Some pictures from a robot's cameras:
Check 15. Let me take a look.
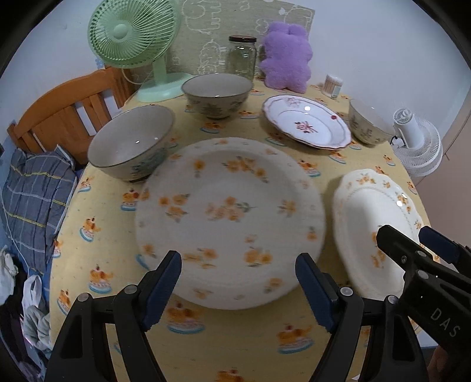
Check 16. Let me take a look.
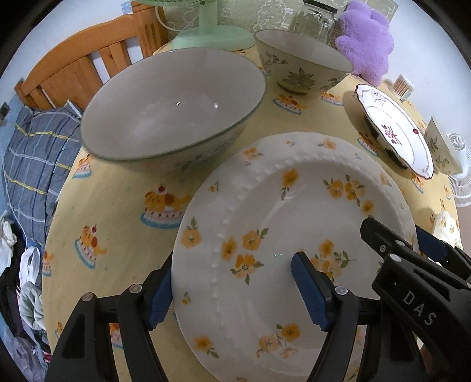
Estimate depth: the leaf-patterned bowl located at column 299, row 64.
5 inches, roughly.
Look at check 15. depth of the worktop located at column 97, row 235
The depth is 7 inches.
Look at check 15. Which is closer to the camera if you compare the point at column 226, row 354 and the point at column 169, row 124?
The point at column 226, row 354 is nearer.
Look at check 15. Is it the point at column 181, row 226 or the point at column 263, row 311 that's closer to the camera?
The nearer one is the point at column 263, row 311.
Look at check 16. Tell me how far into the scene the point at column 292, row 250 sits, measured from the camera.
The depth is 5 inches.
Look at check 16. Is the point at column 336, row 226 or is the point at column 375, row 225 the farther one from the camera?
I'd go with the point at column 336, row 226.
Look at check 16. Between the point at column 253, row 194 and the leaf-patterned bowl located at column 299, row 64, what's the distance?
They're about 5 inches apart.
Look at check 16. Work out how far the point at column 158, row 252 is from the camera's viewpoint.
5 inches or so.
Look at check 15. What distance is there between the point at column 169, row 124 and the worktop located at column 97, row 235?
The distance is about 7 inches.
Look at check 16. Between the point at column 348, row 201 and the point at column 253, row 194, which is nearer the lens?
I'd say the point at column 253, row 194.
